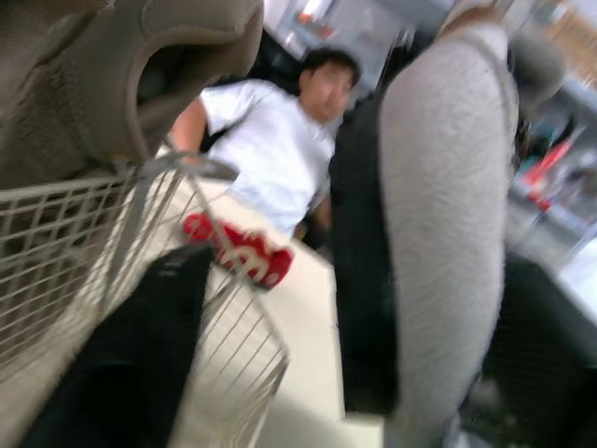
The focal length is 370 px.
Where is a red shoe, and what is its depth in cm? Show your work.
Location: (268, 261)
Endpoints: (185, 220), (286, 272)
Size in the image = sqrt((286 - 185)**2 + (272 - 220)**2) = 114 px
Actual size ~ 15.2 cm
Depth = focal length * actual size / size in the image = 370 * 15.2 / 114 = 49.3 cm
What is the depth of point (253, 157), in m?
1.038
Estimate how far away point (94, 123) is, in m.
0.139
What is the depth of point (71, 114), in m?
0.136
